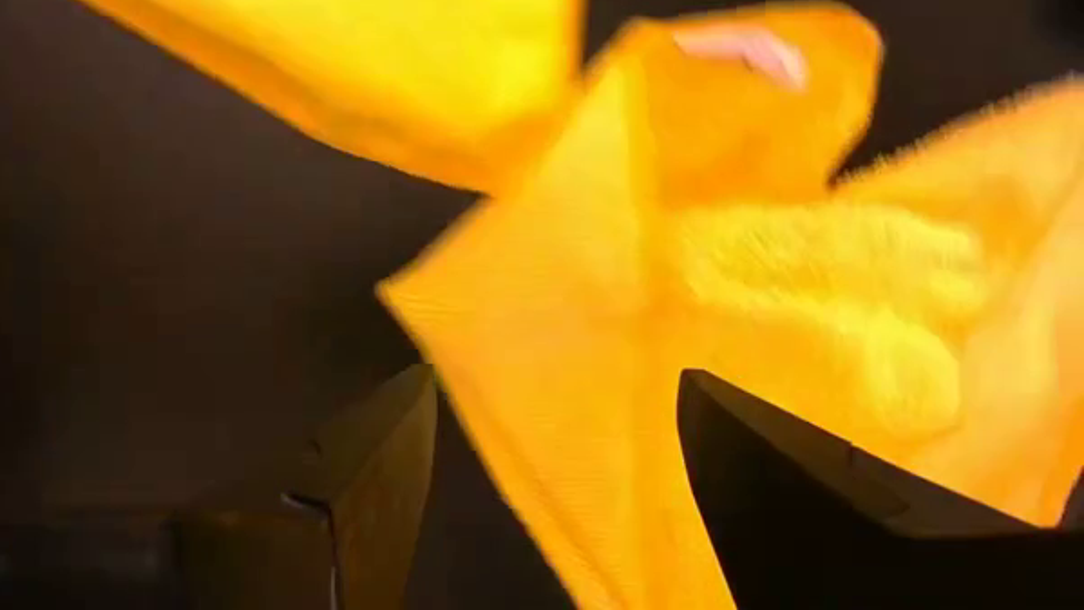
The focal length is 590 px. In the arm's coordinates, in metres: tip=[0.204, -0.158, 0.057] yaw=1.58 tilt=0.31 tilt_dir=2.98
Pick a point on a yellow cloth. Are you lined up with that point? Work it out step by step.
Yellow cloth: pixel (663, 254)
Where the gripper would land: (535, 348)
Gap right in the image ~ 0.033 m
Gap up in the image ~ 0.026 m
Image right, in the arm's axes = (cos(yaw), sin(yaw)) = (cos(1.58), sin(1.58)) = (-0.009, 1.000)
Image up, in the arm's axes = (-sin(yaw), cos(yaw)) = (-1.000, -0.009)
Move = gap right * image right + gap up * image up = 0.033 * (-0.009, 1.000) + 0.026 * (-1.000, -0.009) = (-0.026, 0.033) m
New position = tip + move = (0.204, -0.158) + (-0.026, 0.033) = (0.178, -0.125) m
Length of the move = sqrt((-0.026)**2 + 0.033**2) = 0.042 m
Lined up (within 0.02 m)? 0.042 >= 0.02, so no
